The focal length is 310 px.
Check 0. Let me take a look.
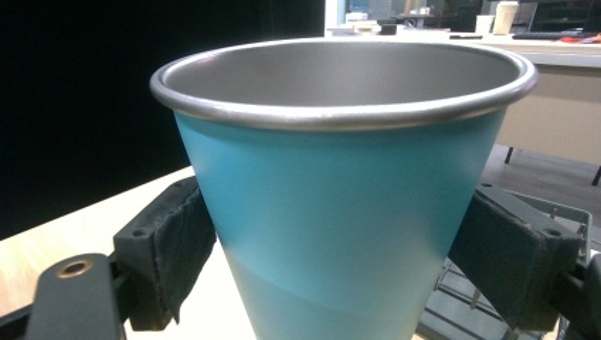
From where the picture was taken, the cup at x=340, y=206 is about 5.2 centimetres away.
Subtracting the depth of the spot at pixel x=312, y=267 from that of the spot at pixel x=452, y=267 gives 21.7 centimetres.
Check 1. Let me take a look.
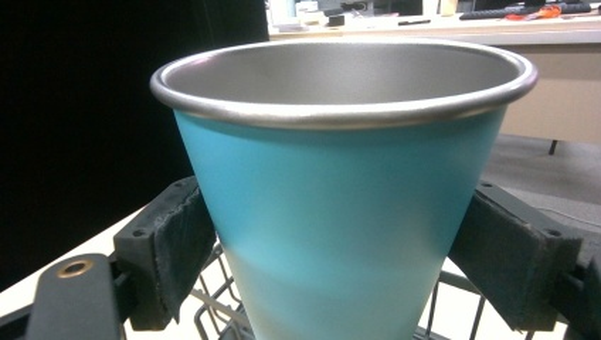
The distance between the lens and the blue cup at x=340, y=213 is 5.3 centimetres.
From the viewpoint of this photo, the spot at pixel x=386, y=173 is 4.8 centimetres away.
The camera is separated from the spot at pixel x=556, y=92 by 115.2 centimetres.
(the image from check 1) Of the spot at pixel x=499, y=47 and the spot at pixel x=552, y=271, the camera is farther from the spot at pixel x=499, y=47.
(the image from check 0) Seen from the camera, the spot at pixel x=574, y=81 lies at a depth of 116.2 centimetres.
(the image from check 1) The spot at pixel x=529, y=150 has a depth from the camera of 175.5 centimetres.
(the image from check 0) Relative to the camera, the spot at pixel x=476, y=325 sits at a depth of 23.9 centimetres.
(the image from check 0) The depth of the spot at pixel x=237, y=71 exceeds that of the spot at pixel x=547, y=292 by 4.0 centimetres.
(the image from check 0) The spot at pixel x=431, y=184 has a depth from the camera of 5.3 centimetres.
